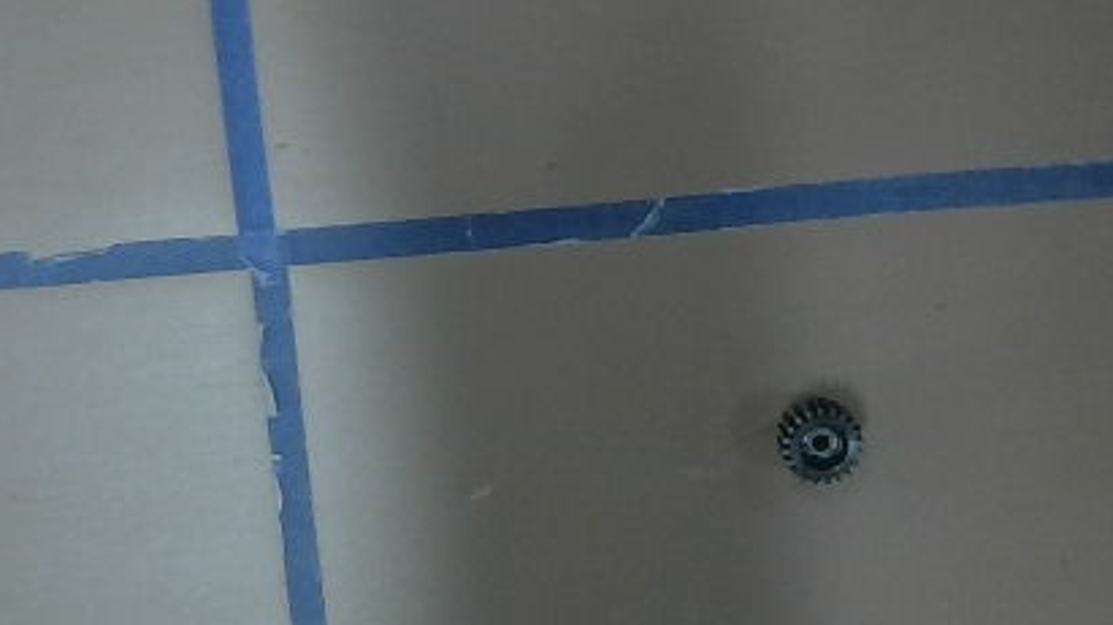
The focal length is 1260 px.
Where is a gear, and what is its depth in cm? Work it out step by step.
Position in the image: (816, 431)
Edges: (778, 441), (862, 441)
Size in pixels = 862 − 778 = 84 px
Physical size ≈ 2.2 cm
Depth = focal length × physical size / size in pixels = 1260 × 2.2 / 84 = 33.0 cm
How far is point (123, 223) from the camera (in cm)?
33.5
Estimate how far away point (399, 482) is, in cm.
34.9
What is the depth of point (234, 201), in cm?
33.3
